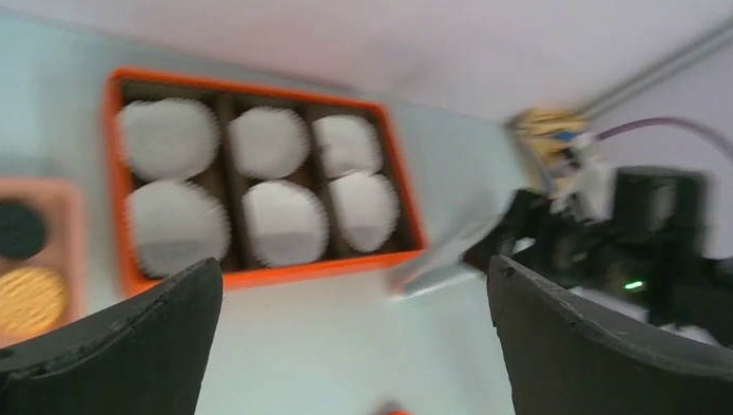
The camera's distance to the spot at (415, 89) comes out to sixty-eight centimetres.
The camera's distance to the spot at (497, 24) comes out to fifty-eight centimetres.
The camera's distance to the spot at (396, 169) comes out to fifty-seven centimetres.
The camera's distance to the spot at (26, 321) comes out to thirty-one centimetres.
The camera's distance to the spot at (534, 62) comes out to sixty-seven centimetres.
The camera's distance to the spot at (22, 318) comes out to thirty-one centimetres.
